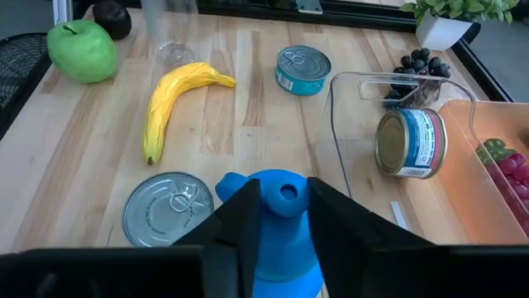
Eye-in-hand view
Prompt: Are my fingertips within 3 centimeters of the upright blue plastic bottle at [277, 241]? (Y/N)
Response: Y

